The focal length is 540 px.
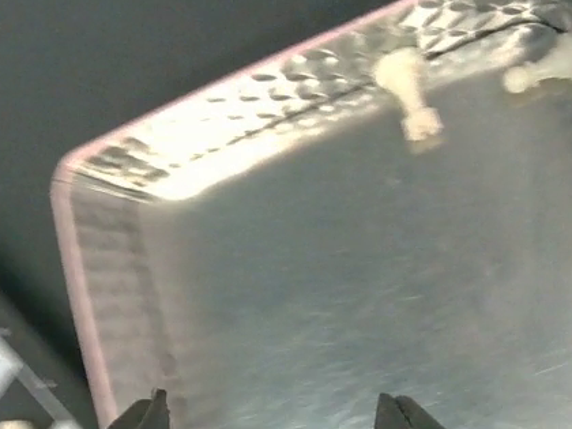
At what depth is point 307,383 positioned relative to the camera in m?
0.189

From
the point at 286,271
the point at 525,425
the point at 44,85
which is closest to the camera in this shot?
the point at 525,425

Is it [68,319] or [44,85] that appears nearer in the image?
[68,319]

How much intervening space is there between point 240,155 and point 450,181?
0.078 meters

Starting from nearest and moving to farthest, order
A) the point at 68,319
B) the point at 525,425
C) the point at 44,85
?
the point at 525,425 → the point at 68,319 → the point at 44,85

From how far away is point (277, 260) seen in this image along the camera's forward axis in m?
0.199

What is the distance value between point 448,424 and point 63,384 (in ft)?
0.473

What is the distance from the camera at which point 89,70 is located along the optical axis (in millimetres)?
239

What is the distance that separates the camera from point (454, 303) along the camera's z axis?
181mm

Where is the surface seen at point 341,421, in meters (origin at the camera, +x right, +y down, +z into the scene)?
(0.019, 0.073, 0.185)

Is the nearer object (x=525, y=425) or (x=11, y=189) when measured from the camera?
(x=525, y=425)

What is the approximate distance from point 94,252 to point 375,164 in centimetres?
10.4

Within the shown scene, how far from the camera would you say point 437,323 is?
181 mm

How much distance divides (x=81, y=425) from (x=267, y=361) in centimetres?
7.7

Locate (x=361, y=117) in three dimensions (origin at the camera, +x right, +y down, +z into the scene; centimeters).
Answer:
(2.7, -3.5, 19.9)

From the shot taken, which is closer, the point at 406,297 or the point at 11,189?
the point at 406,297

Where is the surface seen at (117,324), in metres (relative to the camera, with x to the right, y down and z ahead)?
(-0.058, 0.038, 0.178)

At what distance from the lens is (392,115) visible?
196 millimetres

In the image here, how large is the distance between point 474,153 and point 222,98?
3.44 inches

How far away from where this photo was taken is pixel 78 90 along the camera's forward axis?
0.783 feet

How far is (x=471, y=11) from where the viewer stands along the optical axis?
0.171 metres

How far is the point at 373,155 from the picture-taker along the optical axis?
0.642ft

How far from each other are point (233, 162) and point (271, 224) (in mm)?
29
